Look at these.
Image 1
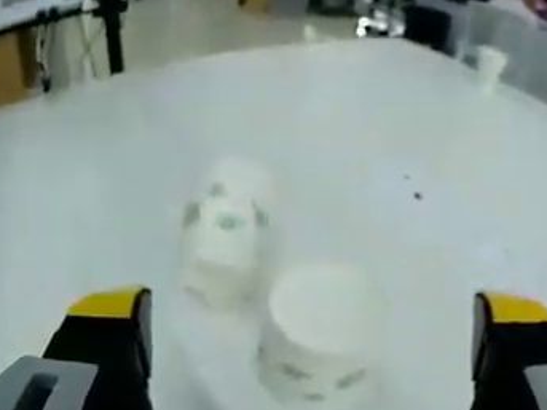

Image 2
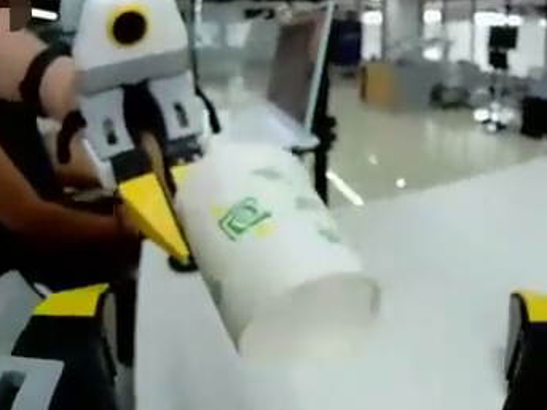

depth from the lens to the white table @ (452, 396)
around 27.6 cm

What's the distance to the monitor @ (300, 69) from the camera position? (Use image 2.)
around 59.1 cm

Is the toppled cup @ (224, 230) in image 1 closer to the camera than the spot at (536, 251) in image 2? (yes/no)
yes

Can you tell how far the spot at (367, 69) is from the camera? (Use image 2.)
around 478.1 cm

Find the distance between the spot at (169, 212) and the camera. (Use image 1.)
around 29.4 cm

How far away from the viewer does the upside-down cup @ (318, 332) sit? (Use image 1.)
around 13.3 cm

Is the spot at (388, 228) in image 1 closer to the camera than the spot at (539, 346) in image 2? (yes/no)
no

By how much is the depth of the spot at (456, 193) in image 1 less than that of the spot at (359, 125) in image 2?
394.3 cm

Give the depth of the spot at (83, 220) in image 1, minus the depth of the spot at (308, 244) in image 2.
17.3 cm

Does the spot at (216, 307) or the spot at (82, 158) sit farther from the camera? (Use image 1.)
the spot at (82, 158)

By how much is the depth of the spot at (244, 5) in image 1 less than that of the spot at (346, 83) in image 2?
77.3 cm

